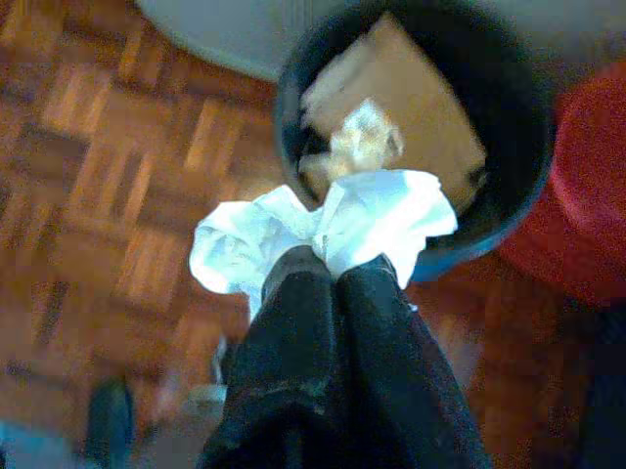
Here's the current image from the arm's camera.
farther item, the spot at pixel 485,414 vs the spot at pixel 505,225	the spot at pixel 485,414
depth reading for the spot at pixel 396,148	20.0 in
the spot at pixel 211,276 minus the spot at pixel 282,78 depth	-13.7 in
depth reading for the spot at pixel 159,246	27.5 in
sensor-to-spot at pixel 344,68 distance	19.2 in
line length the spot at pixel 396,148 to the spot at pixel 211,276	17.4 in
